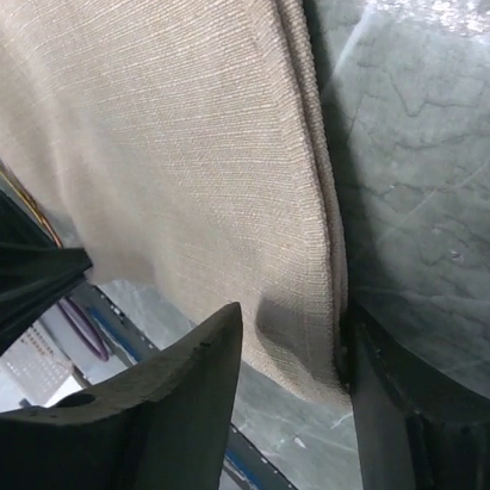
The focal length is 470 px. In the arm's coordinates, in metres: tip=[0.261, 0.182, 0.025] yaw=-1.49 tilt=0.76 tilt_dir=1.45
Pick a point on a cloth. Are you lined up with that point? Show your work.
Cloth: at (148, 103)
Going straight down, the gripper lands at: (292, 316)
Error right in the image: about -0.074 m
Error up in the image: about 0.047 m
Image right, in the arm's axes = (cos(yaw), sin(yaw)) = (cos(-1.49), sin(-1.49)) = (0.081, -0.997)
Image up, in the arm's axes = (-sin(yaw), cos(yaw)) = (0.997, 0.081)
Move = error right * image right + error up * image up = -0.074 * (0.081, -0.997) + 0.047 * (0.997, 0.081) = (0.041, 0.078) m
New position = tip + move = (0.261, 0.182) + (0.041, 0.078) = (0.302, 0.260) m
Distance to move = sqrt(0.041^2 + 0.078^2) = 0.088 m
Lined up (within 0.02 m)? 0.088 >= 0.02, so no
